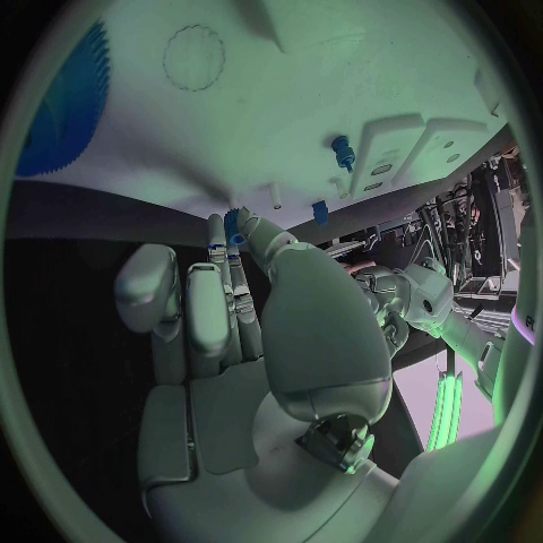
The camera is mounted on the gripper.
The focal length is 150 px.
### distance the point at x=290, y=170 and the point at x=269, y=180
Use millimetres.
19 millimetres

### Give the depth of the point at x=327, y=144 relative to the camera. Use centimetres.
9.2 centimetres

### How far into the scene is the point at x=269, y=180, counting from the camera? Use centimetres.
12.3 centimetres

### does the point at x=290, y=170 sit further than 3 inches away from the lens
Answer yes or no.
Yes

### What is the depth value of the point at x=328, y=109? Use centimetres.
6.4 centimetres

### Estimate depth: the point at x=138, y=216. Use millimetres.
111 millimetres

